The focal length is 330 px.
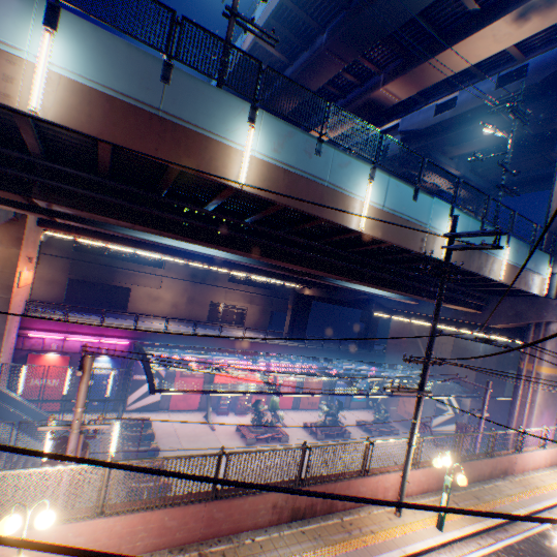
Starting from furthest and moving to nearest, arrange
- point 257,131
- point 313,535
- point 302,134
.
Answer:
point 302,134 → point 257,131 → point 313,535

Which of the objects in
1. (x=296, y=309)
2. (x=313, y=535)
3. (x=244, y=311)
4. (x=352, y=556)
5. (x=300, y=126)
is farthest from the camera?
(x=244, y=311)

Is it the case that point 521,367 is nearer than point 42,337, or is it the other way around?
point 521,367

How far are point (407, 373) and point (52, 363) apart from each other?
34.1 meters

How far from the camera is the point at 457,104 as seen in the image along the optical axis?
1093 inches

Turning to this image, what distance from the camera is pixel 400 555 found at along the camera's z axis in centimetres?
840

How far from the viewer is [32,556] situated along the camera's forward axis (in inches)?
252

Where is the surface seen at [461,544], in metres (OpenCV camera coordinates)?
(5.70, 8.27, 9.50)

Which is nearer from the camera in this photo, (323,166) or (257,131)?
(257,131)

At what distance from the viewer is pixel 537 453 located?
1571 centimetres

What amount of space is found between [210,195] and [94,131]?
432cm

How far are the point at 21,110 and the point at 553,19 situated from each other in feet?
78.7

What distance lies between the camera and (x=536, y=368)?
19.1m

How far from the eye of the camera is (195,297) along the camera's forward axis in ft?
169

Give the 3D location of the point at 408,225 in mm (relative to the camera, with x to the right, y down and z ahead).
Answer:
(5545, -2203, 13839)

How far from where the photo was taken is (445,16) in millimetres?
20230

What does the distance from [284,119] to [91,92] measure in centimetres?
3003

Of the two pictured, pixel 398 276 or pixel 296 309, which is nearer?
pixel 398 276

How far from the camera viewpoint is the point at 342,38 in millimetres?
21720

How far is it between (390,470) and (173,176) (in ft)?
39.2

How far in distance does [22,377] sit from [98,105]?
2075 cm

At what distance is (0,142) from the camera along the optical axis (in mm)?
10646

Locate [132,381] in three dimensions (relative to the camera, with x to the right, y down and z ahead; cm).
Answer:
(-1234, 889, 2852)
